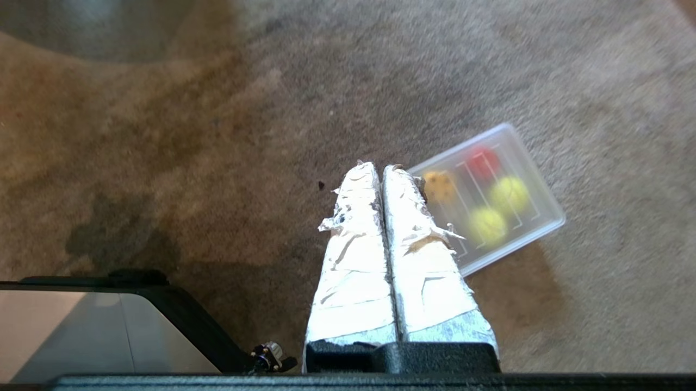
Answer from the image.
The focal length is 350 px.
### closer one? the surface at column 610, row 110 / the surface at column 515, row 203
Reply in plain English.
Should be the surface at column 515, row 203.

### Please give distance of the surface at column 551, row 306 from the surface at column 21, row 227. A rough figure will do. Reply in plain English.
Approximately 37 inches.

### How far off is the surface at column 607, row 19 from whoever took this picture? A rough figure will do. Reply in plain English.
I'd say 26 inches.

